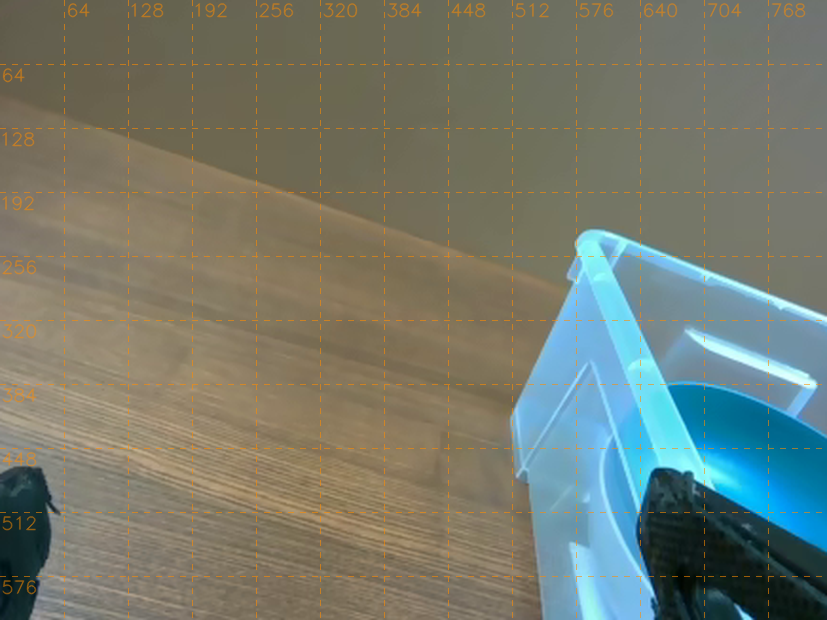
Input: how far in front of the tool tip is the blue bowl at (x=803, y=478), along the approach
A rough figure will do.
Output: 200 mm.
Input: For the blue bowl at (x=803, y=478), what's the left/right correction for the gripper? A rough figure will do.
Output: 268 mm to the right.
